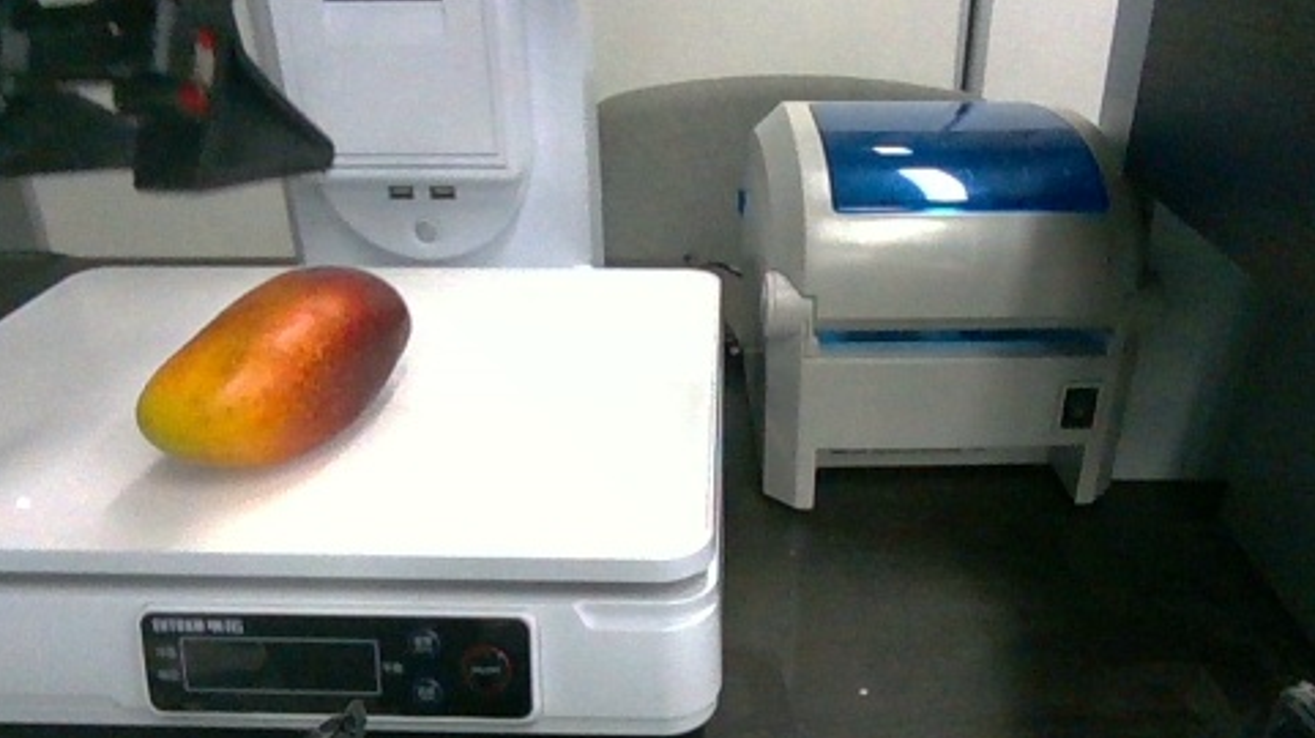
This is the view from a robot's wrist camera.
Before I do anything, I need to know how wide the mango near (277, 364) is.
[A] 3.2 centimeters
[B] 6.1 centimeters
B
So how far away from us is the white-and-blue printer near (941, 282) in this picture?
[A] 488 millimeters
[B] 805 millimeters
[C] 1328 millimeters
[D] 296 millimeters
A
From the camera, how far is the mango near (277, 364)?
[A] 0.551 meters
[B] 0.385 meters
B
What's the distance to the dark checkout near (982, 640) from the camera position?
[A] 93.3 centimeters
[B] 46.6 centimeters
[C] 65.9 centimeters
B
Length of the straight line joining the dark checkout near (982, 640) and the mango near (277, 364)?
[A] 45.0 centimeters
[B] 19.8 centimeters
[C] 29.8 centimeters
C
